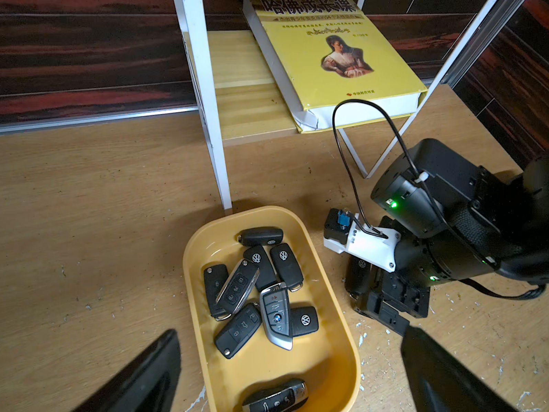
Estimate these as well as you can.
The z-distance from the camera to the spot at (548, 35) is 479 millimeters.
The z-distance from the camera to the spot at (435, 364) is 68 millimeters.
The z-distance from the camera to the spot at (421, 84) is 275 millimeters.
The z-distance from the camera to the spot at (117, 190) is 399 millimeters.
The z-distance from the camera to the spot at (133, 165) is 425 millimeters.
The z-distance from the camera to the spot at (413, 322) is 346 millimeters.
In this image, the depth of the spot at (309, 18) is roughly 321 millimeters.
